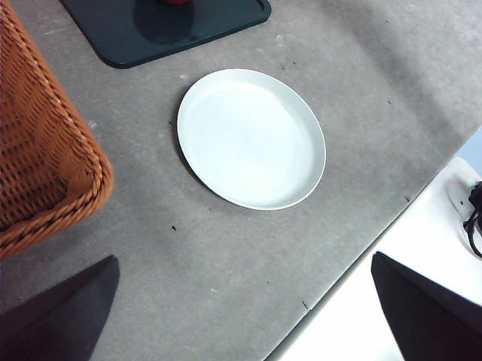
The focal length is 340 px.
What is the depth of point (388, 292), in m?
0.108
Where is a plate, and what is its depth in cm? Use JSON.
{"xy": [250, 137], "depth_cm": 41.9}
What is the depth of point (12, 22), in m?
0.299
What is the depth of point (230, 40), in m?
0.472
